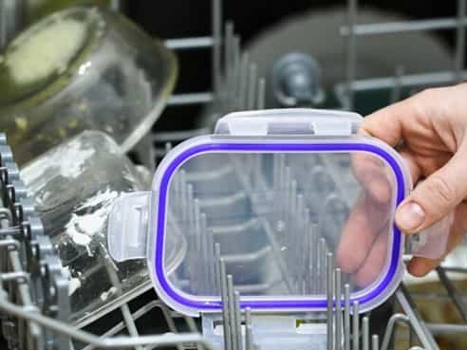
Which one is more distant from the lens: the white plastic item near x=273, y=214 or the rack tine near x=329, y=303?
I'd go with the white plastic item.
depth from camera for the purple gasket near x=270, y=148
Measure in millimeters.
Depth: 957 mm.
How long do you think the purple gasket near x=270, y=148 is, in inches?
It measures roughly 5 in.
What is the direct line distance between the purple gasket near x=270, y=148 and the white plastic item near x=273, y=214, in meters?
Roughly 0.17 m.
